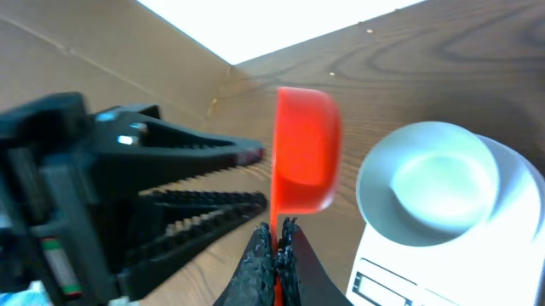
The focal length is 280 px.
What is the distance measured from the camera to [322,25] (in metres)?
0.588

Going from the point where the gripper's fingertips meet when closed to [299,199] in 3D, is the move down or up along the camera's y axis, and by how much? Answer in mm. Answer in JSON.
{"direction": "up", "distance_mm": 19}

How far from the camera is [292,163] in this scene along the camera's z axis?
0.091 metres

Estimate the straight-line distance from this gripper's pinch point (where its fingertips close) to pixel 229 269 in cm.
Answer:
48.6

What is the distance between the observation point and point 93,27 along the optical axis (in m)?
0.751

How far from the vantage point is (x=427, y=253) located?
270mm

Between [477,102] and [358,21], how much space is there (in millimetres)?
303

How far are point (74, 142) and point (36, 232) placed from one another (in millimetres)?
35

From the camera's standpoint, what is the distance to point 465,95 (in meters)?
0.328

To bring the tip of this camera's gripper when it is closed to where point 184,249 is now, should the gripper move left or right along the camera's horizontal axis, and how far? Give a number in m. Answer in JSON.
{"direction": "left", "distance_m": 0.039}

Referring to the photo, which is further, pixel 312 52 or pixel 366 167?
pixel 312 52

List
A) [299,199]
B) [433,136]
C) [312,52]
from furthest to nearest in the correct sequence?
[312,52]
[433,136]
[299,199]

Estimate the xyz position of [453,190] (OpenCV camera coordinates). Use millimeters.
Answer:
(176, 38, 262)

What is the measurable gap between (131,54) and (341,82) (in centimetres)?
64.0

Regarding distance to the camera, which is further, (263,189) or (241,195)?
(263,189)

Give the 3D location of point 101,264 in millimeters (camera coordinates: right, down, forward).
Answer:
(-67, 45, 109)

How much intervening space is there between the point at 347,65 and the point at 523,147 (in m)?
0.307

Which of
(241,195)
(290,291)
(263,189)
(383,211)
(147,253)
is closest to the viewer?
(290,291)

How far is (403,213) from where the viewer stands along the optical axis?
0.943 ft

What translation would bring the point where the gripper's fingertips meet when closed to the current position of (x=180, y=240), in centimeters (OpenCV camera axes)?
(-4.1, 0.7, 3.4)

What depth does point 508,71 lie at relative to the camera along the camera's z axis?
302 mm

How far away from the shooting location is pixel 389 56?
0.443m

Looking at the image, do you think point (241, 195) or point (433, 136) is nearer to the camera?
point (241, 195)

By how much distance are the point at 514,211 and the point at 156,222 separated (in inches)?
10.65

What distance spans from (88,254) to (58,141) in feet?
0.150

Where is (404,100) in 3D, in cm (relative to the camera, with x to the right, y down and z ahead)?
(19.1, -7.2, 38.8)

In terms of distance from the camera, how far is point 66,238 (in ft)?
0.336
